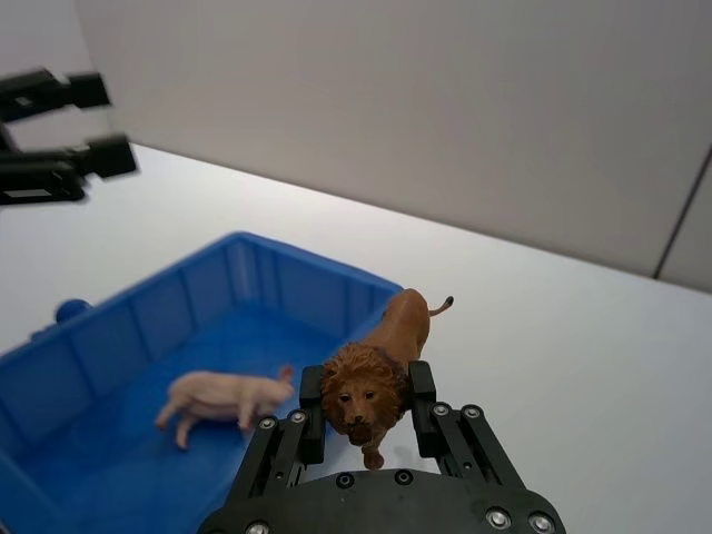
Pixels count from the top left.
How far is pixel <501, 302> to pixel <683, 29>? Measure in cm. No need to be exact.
28

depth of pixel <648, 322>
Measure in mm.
411

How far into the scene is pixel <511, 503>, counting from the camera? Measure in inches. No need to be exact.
4

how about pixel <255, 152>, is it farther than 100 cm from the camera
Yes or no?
No.

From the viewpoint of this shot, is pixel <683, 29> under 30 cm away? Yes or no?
No.

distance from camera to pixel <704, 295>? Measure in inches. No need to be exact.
17

